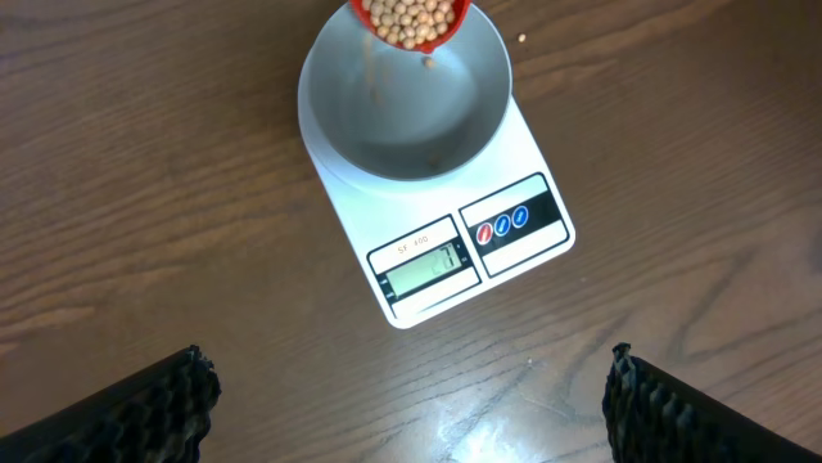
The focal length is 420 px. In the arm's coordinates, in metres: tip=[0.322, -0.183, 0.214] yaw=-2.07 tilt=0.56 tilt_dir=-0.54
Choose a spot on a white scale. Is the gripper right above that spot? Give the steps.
White scale: at (450, 233)
Spot straight below the gripper: (404, 308)
Gap right in the image ≈ 0.032 m
Gap up in the image ≈ 0.054 m
Image right, in the arm's axes = (cos(yaw), sin(yaw)) = (cos(-2.07), sin(-2.07)) = (-0.479, -0.878)
Image up, in the arm's axes = (-sin(yaw), cos(yaw)) = (0.878, -0.479)
Move = gap right × image right + gap up × image up = 0.032 × (-0.479, -0.878) + 0.054 × (0.878, -0.479) = (0.032, -0.054) m
Goal = tip + move = (0.322, -0.183) + (0.032, -0.054) = (0.354, -0.237) m
Length of the move = √(0.032² + (-0.054)²) = 0.063 m
Lined up (within 0.02 m)? 0.063 ≥ 0.02, so no
